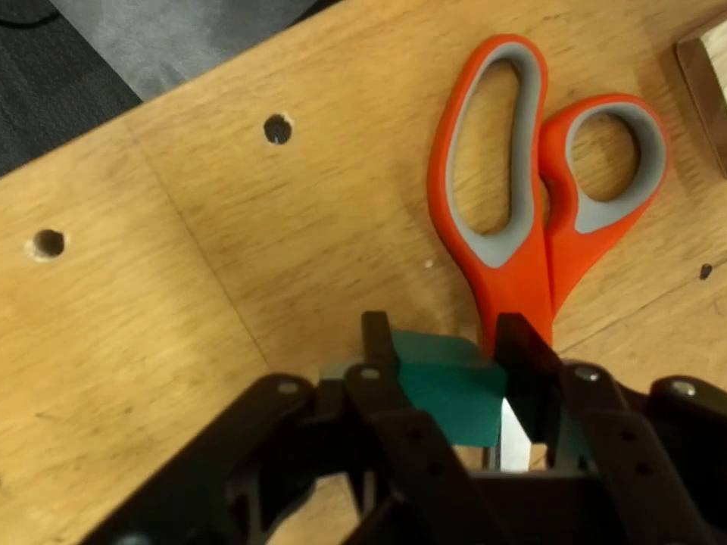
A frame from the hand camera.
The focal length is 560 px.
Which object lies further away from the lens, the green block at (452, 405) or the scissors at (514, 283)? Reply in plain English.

Checking the green block at (452, 405) against the scissors at (514, 283), the farther from the camera turns out to be the scissors.

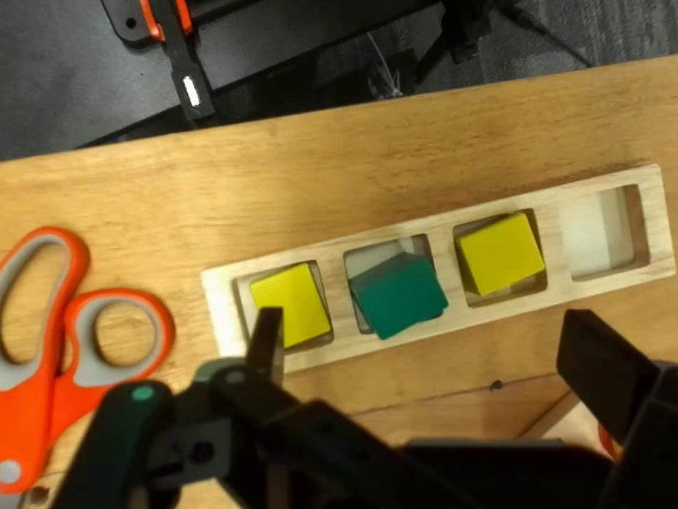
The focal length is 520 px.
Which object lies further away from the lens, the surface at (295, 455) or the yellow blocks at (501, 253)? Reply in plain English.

Checking the surface at (295, 455) against the yellow blocks at (501, 253), the farther from the camera turns out to be the yellow blocks at (501, 253).

